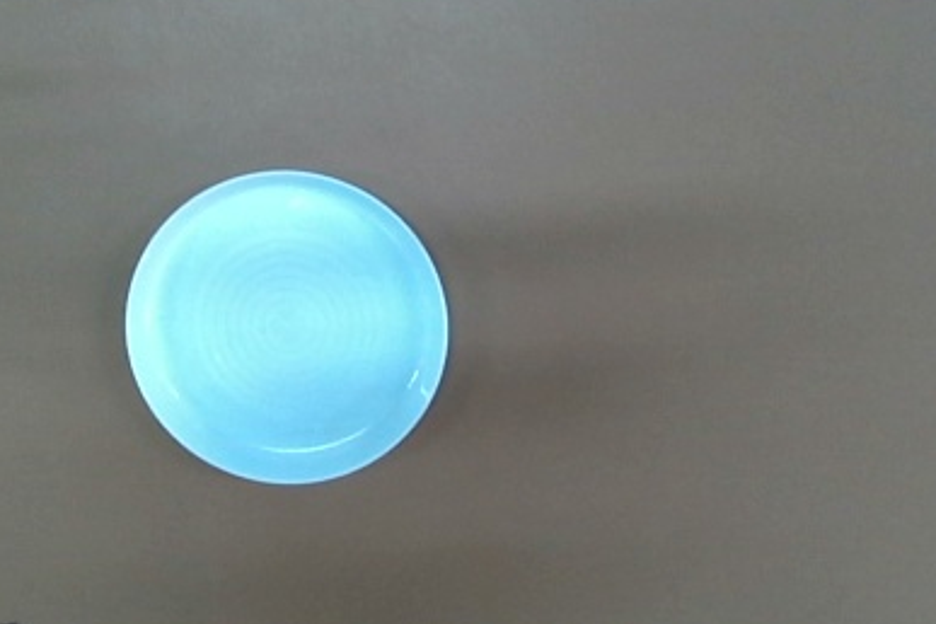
From this vantage point, how far off is the plate at x=284, y=301?
Answer:
Around 55.5 centimeters.
Before the grasp: does the plate at x=284, y=301 fit within a 8 centimeters grip aperture?
Answer:
No.
